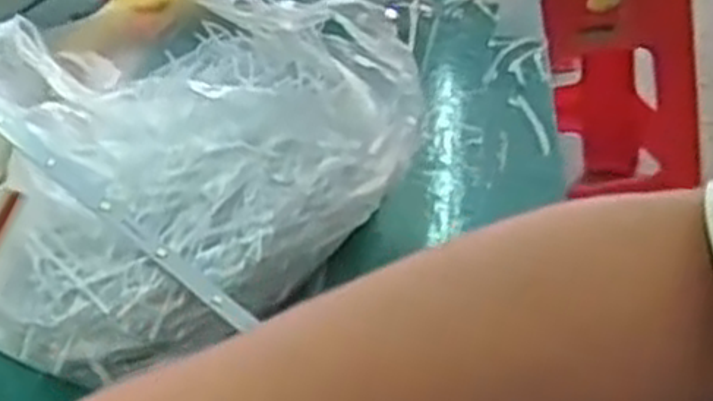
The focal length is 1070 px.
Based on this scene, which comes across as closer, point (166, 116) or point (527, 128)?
point (166, 116)

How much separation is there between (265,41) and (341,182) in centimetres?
11.9

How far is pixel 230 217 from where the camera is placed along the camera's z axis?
1.668 ft

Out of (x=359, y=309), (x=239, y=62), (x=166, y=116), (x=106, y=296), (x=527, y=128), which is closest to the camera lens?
(x=359, y=309)

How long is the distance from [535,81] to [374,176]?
0.802ft

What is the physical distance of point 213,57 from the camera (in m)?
0.65

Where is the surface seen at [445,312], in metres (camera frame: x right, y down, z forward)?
(0.027, 0.034, 0.334)

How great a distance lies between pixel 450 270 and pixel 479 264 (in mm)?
11

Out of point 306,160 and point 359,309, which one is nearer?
point 359,309

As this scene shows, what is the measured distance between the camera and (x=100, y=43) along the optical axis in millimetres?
658

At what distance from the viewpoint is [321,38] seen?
623 millimetres

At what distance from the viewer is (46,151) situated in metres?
0.49

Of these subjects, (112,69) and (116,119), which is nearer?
(116,119)

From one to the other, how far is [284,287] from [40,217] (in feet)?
0.40

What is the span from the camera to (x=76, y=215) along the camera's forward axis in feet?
1.62

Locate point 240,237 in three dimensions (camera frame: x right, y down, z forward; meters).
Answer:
(-0.054, 0.018, 0.502)

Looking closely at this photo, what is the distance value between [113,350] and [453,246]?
0.20 metres

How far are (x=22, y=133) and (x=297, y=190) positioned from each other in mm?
137

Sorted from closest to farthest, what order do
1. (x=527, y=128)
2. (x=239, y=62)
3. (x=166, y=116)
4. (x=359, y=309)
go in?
(x=359, y=309) < (x=166, y=116) < (x=239, y=62) < (x=527, y=128)

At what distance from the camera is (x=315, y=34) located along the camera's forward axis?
2.038 feet

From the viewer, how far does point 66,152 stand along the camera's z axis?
0.50 meters

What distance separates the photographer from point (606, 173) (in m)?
2.19

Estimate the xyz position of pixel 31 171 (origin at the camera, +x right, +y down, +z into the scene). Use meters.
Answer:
(-0.150, -0.013, 0.487)
